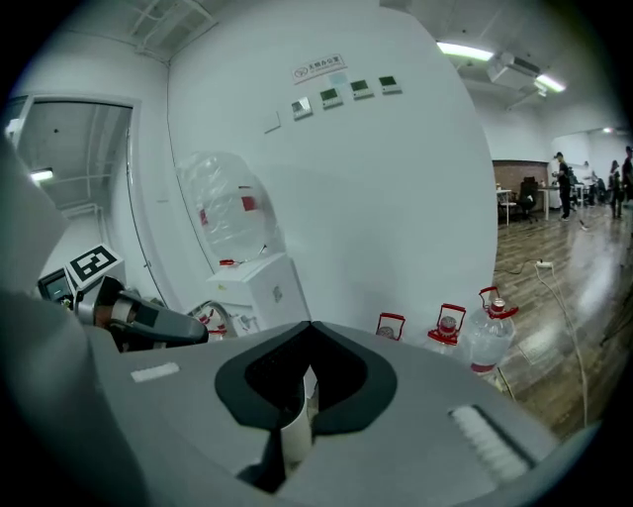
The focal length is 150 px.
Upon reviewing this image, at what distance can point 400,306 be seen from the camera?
25.65 inches

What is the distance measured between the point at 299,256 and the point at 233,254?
29.1cm

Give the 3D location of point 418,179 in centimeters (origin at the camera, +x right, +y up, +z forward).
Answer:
(39.2, 27.6, 48.1)

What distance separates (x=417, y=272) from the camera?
586 mm

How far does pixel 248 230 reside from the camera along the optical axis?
526 mm

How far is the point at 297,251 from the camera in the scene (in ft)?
2.268

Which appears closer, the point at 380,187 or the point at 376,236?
the point at 380,187

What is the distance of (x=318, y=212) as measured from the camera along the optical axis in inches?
24.23

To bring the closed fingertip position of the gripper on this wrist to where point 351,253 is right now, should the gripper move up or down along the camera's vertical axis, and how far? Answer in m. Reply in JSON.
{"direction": "up", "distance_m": 0.045}

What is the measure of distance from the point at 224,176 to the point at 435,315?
3.690ft

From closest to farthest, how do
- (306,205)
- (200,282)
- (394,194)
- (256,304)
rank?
1. (256,304)
2. (394,194)
3. (306,205)
4. (200,282)

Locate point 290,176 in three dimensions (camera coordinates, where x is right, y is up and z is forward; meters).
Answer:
(-0.117, 0.320, 0.599)

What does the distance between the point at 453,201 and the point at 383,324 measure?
57.4cm

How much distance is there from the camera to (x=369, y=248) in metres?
0.609

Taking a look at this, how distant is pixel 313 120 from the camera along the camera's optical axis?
503mm

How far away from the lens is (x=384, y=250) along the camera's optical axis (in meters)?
0.596

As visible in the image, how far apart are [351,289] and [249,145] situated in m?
0.847

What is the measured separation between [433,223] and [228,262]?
82.1 centimetres

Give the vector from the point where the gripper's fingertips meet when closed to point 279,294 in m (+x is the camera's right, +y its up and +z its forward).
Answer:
(-0.146, -0.121, 0.468)

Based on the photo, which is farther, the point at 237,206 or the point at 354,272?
the point at 354,272

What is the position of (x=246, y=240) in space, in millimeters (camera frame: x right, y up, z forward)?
(-265, 41, 527)

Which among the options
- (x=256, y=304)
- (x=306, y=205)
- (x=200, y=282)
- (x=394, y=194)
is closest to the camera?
(x=256, y=304)

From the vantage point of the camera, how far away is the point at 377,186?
53.1 centimetres

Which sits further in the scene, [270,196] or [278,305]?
[270,196]

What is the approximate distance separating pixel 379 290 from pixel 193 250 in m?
1.168

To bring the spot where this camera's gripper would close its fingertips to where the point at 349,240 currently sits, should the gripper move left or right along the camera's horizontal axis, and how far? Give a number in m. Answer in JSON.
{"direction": "right", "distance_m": 0.142}

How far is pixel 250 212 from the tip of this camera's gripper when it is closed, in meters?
0.527
